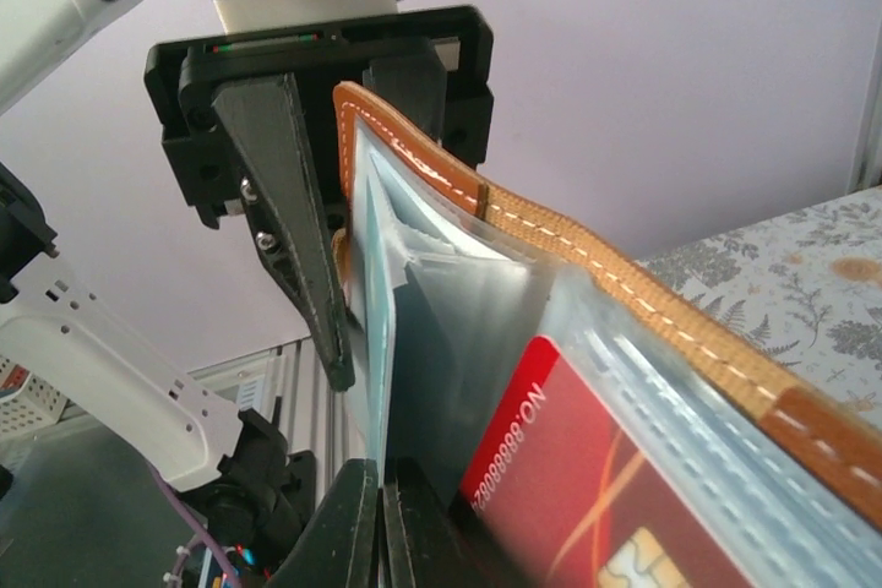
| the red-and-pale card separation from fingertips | 42 mm |
